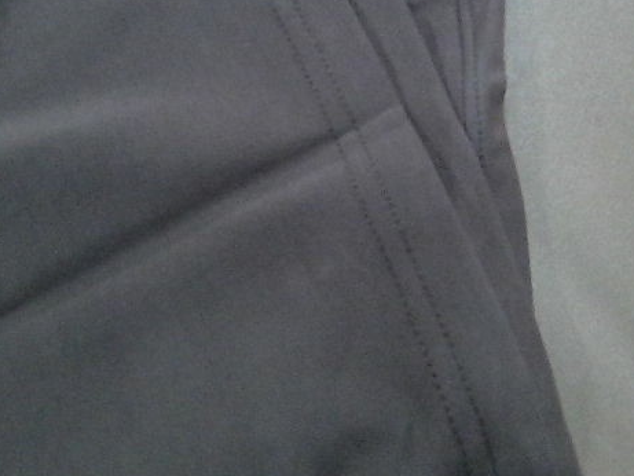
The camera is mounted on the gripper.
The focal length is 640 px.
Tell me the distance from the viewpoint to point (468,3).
176 millimeters

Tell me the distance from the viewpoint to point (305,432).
154 millimeters

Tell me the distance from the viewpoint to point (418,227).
159 millimeters

